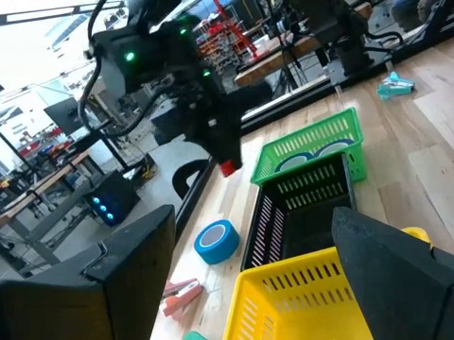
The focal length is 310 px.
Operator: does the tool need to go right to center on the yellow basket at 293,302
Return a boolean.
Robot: True
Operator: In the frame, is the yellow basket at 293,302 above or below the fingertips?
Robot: The yellow basket at 293,302 appears below the fingertips in the frame.
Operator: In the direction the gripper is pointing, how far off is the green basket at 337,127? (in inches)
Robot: Approximately 13.9 inches.
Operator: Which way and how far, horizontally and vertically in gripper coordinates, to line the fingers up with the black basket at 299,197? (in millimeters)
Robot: The alignment correction needed for the black basket at 299,197 in the end effector's frame is 80 millimeters to the right and 112 millimeters down.
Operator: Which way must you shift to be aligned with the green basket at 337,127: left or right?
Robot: Right for the green basket at 337,127.
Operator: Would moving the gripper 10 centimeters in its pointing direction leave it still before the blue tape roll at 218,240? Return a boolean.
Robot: True
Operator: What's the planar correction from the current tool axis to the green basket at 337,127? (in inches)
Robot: To line the gripper up with the green basket at 337,127 in its own frame, it should move 5.8 inches to the right and 1.4 inches down.
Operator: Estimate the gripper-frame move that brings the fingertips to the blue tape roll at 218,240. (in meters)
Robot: Measured from the fingertips in the gripper's own frame, the blue tape roll at 218,240 lies 0.026 meters to the left, 0.170 meters down and 0.258 meters forward.
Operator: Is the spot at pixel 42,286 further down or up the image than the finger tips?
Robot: In the image, the spot at pixel 42,286 appears further down.
